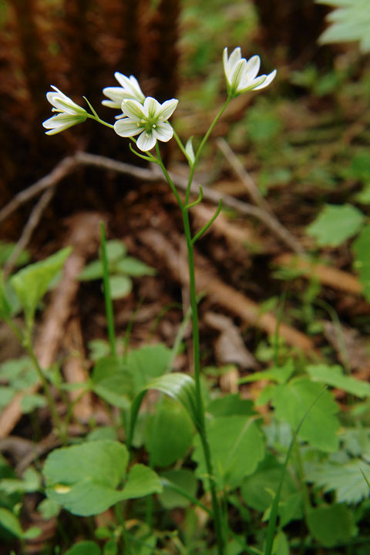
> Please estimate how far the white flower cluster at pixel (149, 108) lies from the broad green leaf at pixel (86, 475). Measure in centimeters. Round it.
approximately 12 cm
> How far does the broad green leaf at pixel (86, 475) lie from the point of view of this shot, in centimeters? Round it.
approximately 19 cm
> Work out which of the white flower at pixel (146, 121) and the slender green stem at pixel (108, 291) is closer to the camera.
the white flower
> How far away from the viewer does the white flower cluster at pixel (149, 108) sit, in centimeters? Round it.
approximately 17 cm
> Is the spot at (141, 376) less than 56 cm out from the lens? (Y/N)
Y
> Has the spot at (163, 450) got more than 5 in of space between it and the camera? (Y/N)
Y
